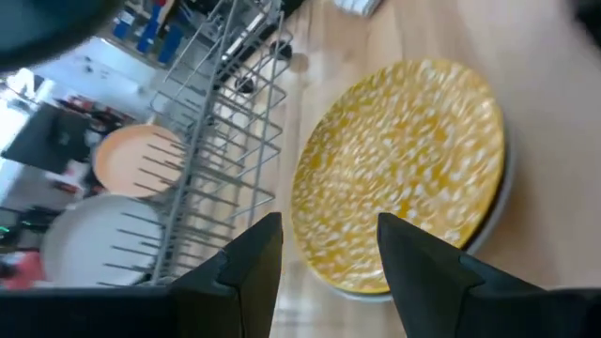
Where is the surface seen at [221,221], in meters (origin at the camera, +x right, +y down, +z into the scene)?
(-0.146, 0.087, 0.539)

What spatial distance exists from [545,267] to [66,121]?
3.477 m

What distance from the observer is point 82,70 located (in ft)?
14.647

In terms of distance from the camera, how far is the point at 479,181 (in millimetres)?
196

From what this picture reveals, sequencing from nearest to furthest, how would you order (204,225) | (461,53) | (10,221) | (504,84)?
(504,84) → (461,53) → (204,225) → (10,221)

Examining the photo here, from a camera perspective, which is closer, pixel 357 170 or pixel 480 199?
pixel 480 199

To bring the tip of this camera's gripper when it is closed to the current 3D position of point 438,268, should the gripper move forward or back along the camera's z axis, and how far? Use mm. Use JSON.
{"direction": "back", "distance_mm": 42}

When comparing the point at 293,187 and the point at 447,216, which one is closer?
the point at 447,216

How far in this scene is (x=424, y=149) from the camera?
0.249m

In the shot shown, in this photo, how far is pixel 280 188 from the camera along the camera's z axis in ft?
1.464

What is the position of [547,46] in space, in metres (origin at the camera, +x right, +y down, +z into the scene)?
(0.190, -0.097, 0.234)

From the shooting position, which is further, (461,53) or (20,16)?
(461,53)

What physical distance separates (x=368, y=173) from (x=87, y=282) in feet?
1.826

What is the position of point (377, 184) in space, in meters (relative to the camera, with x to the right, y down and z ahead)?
(0.067, 0.011, 0.274)

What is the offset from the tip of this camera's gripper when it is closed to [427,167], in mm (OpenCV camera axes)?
(88, -22, 130)

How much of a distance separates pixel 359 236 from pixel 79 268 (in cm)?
55.9

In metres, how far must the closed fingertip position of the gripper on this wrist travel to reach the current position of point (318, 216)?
0.204

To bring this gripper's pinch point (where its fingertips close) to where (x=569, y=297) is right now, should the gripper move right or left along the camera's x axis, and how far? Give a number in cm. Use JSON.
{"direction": "right", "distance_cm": 2.4}

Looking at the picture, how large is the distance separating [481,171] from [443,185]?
29mm

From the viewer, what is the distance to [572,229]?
18.2 centimetres

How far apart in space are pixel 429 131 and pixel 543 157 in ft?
0.258

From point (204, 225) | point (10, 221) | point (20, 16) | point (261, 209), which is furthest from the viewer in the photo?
point (10, 221)

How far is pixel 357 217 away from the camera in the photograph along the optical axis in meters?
0.278

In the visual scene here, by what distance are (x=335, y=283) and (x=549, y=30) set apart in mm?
264

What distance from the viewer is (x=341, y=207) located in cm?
29.8

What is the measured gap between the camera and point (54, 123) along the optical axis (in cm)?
267.4

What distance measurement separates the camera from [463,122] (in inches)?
8.81
